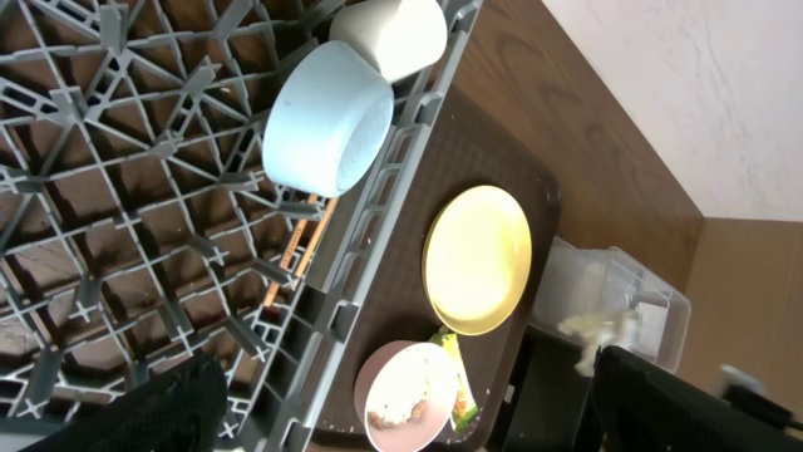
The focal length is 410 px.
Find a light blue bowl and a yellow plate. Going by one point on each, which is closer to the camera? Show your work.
Light blue bowl: pixel (328, 126), depth ≈ 26.3 cm
Yellow plate: pixel (478, 246), depth ≈ 51.8 cm
Comparison: 26.3 < 51.8
Answer: light blue bowl
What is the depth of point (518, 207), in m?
0.53
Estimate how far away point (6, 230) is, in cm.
26.0
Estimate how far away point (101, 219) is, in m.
0.29
